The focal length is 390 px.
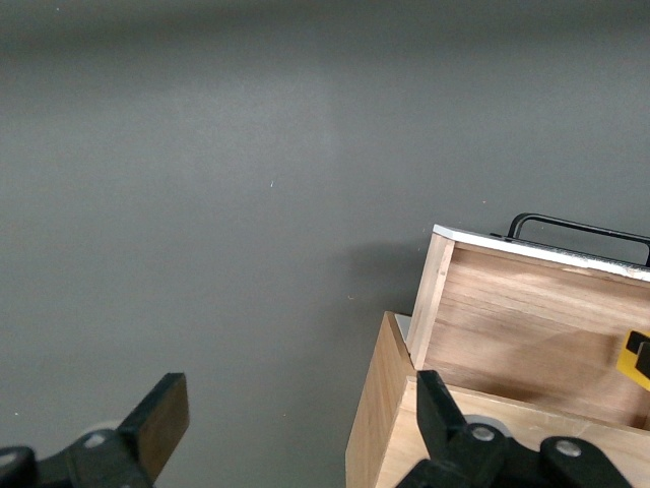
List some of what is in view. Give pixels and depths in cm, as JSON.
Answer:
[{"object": "open drawer", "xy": [528, 316], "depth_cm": 45.9}, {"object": "block", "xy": [631, 357], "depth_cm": 42.7}]

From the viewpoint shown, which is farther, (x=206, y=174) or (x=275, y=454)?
(x=275, y=454)

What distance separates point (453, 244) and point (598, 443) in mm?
255

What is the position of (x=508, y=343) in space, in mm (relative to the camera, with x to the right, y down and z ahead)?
(214, 113, 466)

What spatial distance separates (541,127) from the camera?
21.33 inches

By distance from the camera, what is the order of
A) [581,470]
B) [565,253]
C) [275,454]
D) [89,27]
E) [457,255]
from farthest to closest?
[275,454] > [89,27] > [457,255] > [565,253] > [581,470]

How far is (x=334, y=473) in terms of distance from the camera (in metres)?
0.66

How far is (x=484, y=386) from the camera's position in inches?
18.72

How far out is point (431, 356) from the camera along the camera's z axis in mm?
472

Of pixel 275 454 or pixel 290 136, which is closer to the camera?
pixel 290 136

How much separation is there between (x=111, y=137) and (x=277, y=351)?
400mm

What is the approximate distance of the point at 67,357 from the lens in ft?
2.08

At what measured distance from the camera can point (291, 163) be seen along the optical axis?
0.56 metres

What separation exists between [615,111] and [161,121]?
630 mm

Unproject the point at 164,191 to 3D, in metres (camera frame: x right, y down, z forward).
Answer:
(-0.240, -0.083, 0.575)

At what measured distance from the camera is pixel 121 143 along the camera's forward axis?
56.3 centimetres

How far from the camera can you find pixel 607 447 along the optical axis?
0.40 metres

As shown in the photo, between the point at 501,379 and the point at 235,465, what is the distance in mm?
462
